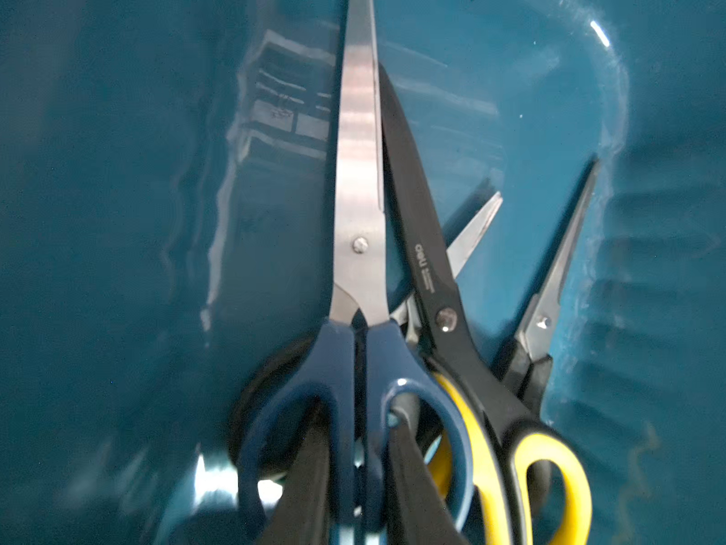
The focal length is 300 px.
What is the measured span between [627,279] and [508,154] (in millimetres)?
67

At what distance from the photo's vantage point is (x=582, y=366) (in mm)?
125

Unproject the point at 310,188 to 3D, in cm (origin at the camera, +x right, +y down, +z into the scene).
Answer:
(-1.7, -2.6, 9.9)

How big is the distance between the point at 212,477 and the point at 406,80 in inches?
5.53

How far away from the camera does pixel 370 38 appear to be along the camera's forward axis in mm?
95

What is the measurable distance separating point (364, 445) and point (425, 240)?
5.9 cm

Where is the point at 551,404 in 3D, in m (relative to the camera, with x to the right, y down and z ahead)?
(0.081, 0.053, 0.129)

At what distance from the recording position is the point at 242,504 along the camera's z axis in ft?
0.274

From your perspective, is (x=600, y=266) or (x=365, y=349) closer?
(x=365, y=349)

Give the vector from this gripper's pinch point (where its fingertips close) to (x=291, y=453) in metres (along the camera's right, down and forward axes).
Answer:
(-0.024, 0.003, 0.001)

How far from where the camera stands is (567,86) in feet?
0.359

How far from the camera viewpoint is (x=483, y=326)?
0.115 m

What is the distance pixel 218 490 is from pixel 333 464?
0.182 feet

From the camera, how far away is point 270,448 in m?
0.099

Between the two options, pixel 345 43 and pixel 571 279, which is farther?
pixel 571 279

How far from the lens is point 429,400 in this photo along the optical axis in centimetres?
9.0

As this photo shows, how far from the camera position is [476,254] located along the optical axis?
11.1 centimetres

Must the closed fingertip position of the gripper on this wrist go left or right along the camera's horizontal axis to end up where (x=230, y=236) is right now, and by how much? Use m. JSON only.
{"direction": "left", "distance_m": 0.044}

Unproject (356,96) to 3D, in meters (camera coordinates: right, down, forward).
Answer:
(-0.002, -0.050, 0.092)

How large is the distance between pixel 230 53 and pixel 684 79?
0.146m

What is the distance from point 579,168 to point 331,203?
9.7 cm

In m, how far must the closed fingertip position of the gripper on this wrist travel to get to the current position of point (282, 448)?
0.029

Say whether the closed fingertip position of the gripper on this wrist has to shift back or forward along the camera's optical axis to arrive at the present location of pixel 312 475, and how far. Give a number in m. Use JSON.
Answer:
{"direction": "back", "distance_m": 0.029}

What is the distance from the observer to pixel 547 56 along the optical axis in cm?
10.6

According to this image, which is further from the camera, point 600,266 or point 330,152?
point 600,266
